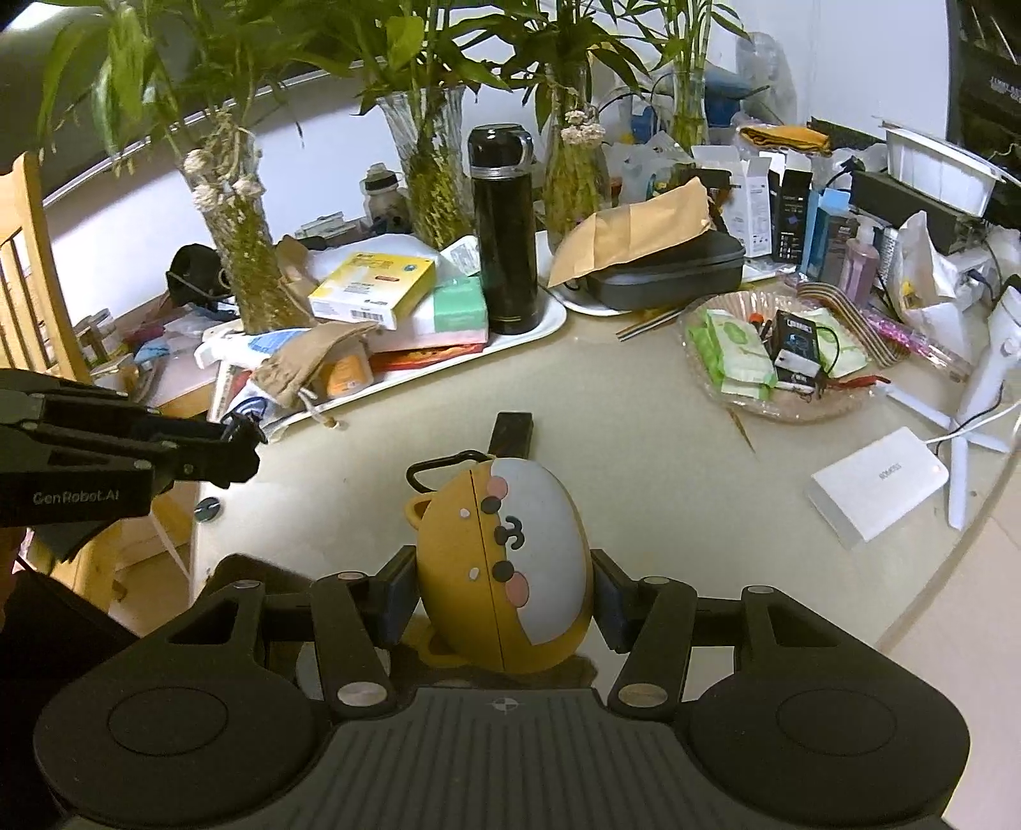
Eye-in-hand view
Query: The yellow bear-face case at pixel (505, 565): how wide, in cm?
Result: I'd say 4.5cm.
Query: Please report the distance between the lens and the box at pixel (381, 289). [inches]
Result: 18.6in or so.
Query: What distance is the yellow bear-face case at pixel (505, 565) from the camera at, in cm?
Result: About 11.2cm.
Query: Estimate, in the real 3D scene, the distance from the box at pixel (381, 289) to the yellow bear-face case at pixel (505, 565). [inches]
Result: Just about 16.8in.
